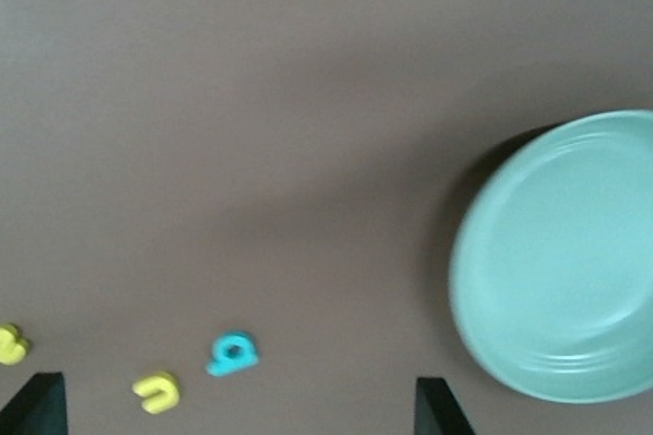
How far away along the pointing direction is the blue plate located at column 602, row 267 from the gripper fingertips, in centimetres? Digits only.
23.2
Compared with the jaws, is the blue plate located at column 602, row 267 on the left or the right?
right
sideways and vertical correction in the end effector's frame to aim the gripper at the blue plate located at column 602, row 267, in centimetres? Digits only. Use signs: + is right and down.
(22.6, 3.1)
